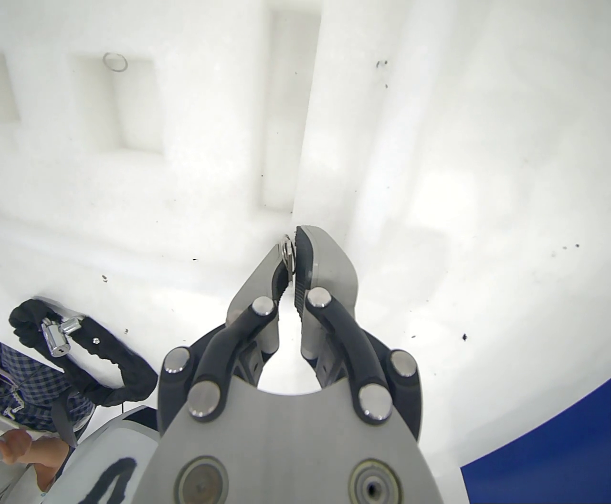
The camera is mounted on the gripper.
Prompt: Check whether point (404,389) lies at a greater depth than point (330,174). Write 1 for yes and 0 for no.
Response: 0

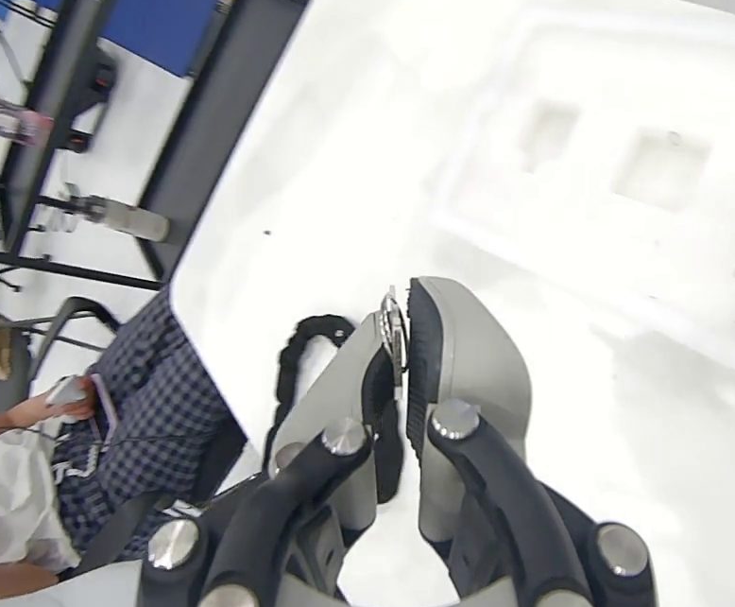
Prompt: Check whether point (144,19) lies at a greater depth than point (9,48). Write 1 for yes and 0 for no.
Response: 0

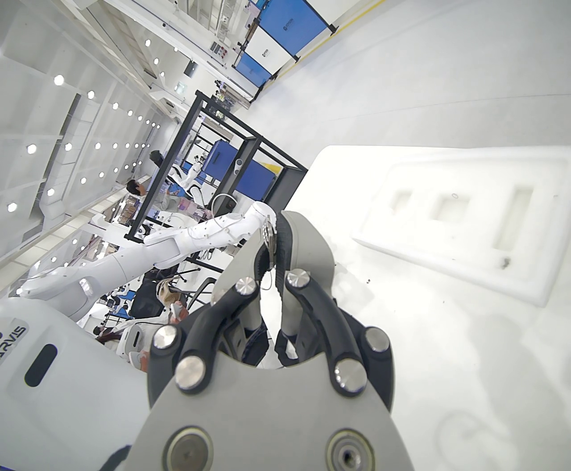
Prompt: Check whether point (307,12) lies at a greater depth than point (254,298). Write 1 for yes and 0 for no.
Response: 1

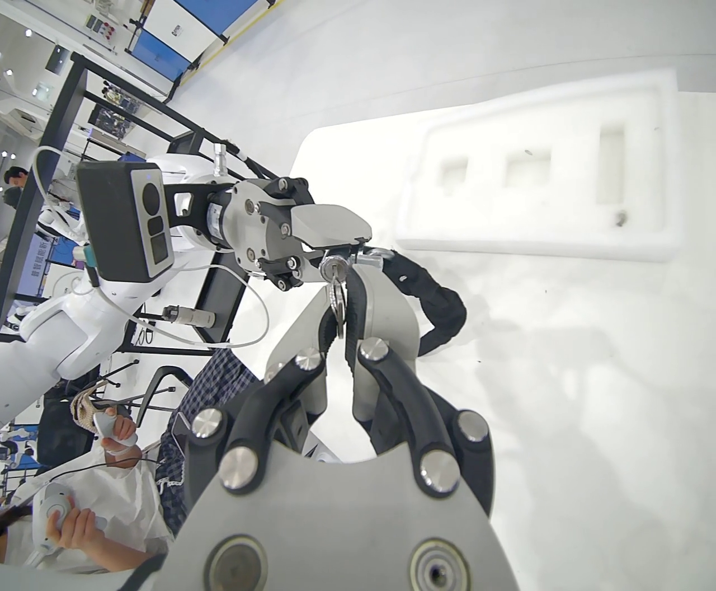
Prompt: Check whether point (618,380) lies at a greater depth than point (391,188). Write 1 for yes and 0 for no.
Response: 0

